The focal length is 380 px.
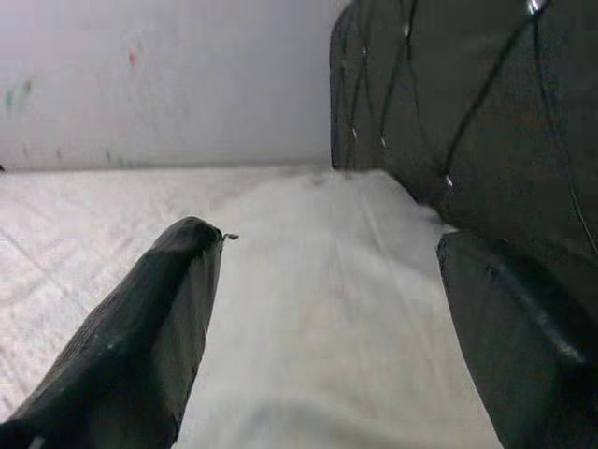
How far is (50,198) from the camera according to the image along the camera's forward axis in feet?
3.509

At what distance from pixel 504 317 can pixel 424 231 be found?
26.0 centimetres

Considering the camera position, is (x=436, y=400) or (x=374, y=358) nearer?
(x=436, y=400)

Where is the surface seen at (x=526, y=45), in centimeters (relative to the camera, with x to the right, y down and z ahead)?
(17.7, -13.6, 29.5)

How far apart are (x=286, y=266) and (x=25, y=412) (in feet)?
0.766

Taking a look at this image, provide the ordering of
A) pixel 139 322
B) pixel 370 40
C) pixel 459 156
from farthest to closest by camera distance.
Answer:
1. pixel 370 40
2. pixel 459 156
3. pixel 139 322

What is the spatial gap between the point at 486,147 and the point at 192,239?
1.133 ft

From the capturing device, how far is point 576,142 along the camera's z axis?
0.248 m

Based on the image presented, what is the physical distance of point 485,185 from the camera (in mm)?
360

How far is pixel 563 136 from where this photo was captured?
0.848ft

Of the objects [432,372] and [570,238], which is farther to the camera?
[570,238]

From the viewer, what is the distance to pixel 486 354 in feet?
0.260

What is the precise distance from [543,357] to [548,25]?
0.977ft

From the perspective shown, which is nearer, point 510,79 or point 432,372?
point 432,372

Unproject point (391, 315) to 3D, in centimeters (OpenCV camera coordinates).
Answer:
(5.2, 5.4, 21.5)

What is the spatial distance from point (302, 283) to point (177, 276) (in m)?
0.192

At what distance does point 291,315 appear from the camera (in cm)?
23.2

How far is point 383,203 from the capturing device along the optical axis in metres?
0.377

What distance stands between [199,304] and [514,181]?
0.312 m

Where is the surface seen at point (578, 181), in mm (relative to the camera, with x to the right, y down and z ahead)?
(182, -25, 247)

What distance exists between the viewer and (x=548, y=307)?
65mm

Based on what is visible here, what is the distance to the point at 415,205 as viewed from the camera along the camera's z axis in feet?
1.302

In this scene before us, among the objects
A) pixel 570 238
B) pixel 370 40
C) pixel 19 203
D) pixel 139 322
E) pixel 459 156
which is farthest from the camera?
pixel 19 203
